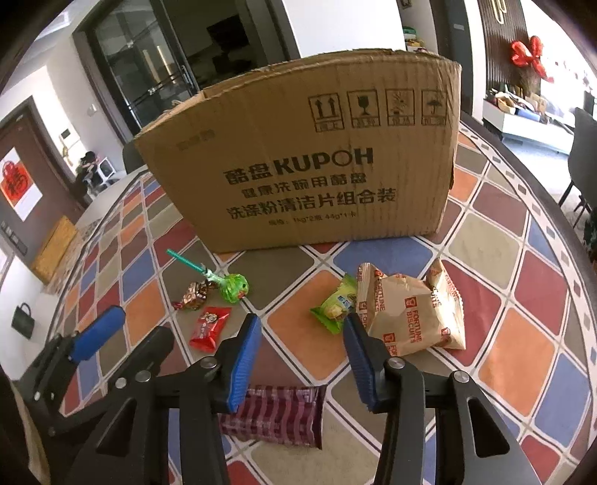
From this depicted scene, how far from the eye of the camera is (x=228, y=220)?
189 millimetres

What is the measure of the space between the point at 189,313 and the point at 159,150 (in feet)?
0.492

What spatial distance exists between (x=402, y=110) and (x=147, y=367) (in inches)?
7.64

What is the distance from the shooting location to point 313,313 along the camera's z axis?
0.163 m

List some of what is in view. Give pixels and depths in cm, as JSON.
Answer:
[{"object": "green packet", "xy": [335, 307], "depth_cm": 15.3}, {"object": "tan biscuit bag", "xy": [408, 311], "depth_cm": 11.8}, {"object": "maroon packet", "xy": [280, 415], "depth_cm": 12.2}, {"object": "red candy", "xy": [209, 328], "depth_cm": 17.0}, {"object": "brown-gold candy", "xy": [194, 295], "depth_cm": 19.0}, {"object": "green lollipop", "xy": [233, 286], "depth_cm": 18.0}]

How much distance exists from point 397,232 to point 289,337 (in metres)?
0.124

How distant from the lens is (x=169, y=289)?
8.96 inches

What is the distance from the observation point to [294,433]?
11.4 centimetres

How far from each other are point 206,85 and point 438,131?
3772mm

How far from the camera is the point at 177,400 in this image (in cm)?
6.1

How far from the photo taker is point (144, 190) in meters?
0.468

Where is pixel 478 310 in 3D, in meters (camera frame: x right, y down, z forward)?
(0.134, 0.040, 0.134)

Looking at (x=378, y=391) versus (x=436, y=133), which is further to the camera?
(x=436, y=133)

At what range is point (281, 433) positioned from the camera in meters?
0.115

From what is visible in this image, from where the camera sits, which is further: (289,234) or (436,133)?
(289,234)

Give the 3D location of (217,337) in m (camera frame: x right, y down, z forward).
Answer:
(-0.070, 0.066, 0.175)

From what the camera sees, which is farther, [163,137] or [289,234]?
[289,234]

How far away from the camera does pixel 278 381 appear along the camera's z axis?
0.145 metres
